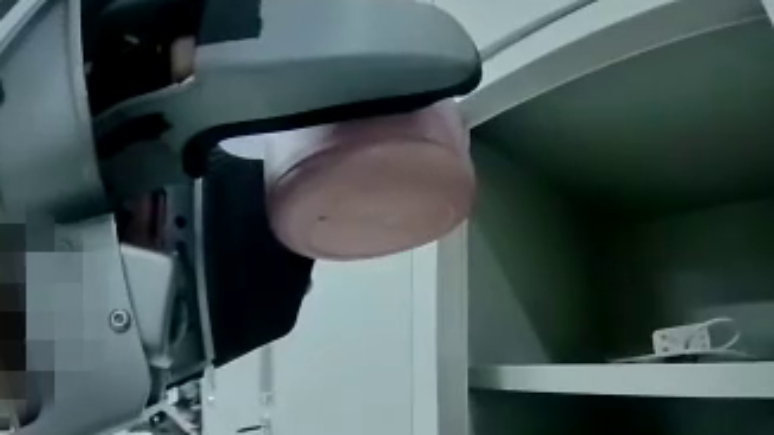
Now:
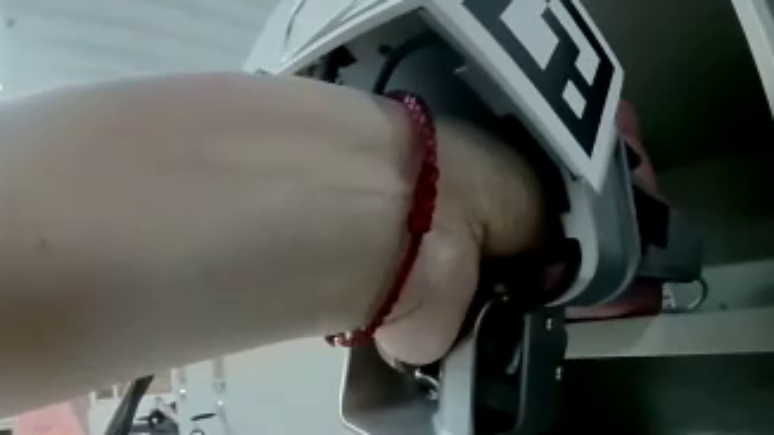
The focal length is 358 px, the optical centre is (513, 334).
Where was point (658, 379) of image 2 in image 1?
[686, 414]
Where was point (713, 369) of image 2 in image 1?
[733, 400]
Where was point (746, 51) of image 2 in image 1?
out of view
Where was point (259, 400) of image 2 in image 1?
[315, 416]
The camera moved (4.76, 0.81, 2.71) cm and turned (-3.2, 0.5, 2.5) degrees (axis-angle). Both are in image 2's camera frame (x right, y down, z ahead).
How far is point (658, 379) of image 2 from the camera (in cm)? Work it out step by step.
In image 1: (686, 414)
Lens distortion: too large to triangulate
Depth ≈ 50.3 cm
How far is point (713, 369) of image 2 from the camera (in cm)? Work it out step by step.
In image 1: (733, 400)
Lens distortion: too large to triangulate
Depth ≈ 45.7 cm
